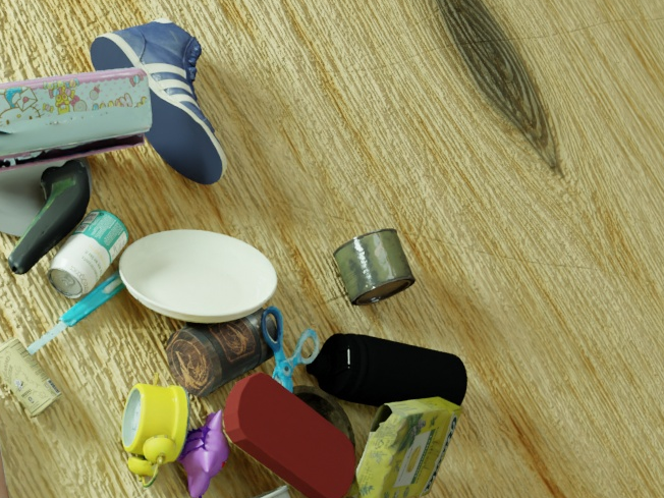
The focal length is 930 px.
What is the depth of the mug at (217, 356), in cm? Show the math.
Edge pixels: (170, 372), (279, 314)
Physical size across the view ≈ 14.3 cm
Apparent size = √((279 - 170)² + (372 - 314)²) = 123 px
Depth = focal length × physical size / apparent size = 930 × 14.3 / 123 = 108.1 cm
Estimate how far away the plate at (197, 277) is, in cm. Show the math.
Edge pixels: (118, 268), (277, 285)
Physical size across the view ≈ 18.5 cm
Apparent size = √((277 - 118)² + (285 - 268)²) = 160 px
Depth = focal length × physical size / apparent size = 930 × 18.5 / 160 = 107.5 cm
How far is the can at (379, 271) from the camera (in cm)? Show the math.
Edge pixels: (340, 281), (406, 255)
Physical size across the view ≈ 9.3 cm
Apparent size = √((406 - 340)² + (281 - 255)²) = 71 px
Depth = focal length × physical size / apparent size = 930 × 9.3 / 71 = 121.8 cm
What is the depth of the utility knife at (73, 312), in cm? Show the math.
Edge pixels: (28, 352), (121, 279)
Physical size across the view ≈ 13.1 cm
Apparent size = √((121 - 28)² + (352 - 279)²) = 118 px
Depth = focal length × physical size / apparent size = 930 × 13.1 / 118 = 103.2 cm
